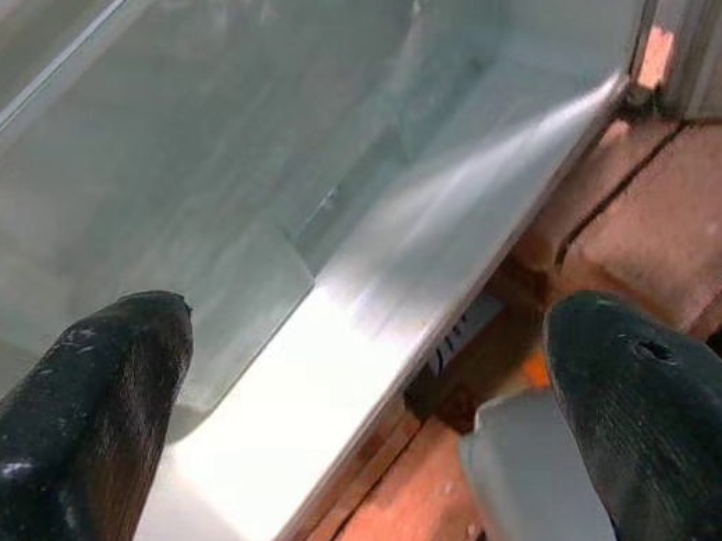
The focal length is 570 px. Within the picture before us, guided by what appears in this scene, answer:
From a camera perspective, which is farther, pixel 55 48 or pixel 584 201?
pixel 584 201

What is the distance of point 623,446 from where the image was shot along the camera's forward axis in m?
0.08

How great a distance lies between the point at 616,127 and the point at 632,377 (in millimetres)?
391

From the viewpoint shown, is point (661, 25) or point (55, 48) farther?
point (661, 25)

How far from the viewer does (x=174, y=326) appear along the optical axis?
3.64 inches

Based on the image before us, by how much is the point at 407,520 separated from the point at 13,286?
0.35 metres

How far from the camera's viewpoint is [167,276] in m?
0.28

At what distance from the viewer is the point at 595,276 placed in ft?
1.34

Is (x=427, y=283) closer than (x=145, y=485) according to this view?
No

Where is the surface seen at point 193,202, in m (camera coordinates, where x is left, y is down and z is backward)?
(0.082, -0.033, -0.275)

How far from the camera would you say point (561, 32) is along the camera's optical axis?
0.39 meters

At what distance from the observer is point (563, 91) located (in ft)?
1.27

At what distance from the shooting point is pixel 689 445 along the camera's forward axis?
0.216 ft

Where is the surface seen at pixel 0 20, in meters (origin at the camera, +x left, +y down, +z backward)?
(0.105, -0.073, -0.163)

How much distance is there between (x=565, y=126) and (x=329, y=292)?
0.19m

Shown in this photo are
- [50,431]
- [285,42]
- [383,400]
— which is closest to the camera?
[50,431]

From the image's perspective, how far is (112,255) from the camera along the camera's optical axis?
0.25 meters

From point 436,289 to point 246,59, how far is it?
174mm

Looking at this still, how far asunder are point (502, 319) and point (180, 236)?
1.206ft

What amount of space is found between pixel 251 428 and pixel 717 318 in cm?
33.3

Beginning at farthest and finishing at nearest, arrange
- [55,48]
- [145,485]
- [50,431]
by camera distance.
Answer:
[55,48]
[145,485]
[50,431]

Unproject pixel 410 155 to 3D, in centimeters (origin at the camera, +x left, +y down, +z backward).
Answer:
(-3.3, -7.7, -38.8)

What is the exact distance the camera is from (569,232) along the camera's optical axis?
1.330ft
